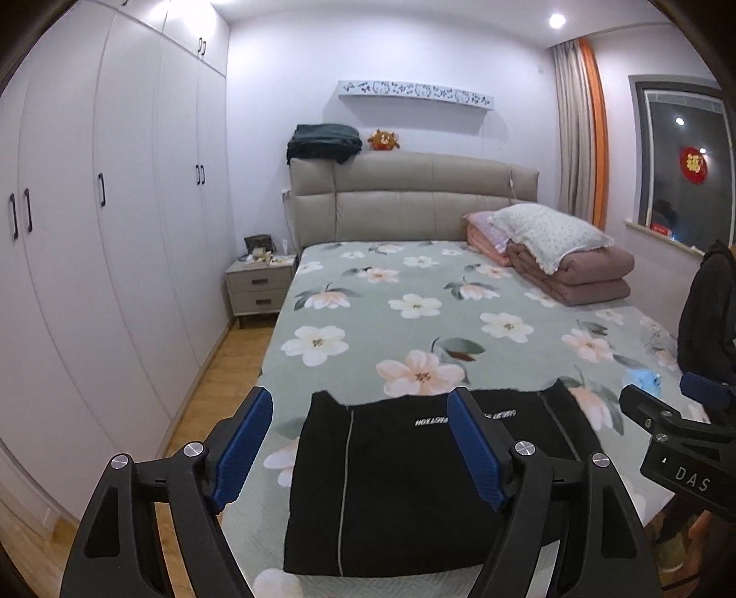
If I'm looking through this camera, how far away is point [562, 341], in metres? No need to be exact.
0.76
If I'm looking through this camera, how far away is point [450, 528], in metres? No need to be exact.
0.29
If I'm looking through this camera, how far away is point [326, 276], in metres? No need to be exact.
1.27
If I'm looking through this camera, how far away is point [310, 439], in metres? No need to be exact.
0.40
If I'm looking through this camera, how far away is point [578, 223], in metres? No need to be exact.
1.04
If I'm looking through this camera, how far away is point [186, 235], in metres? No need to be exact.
1.20
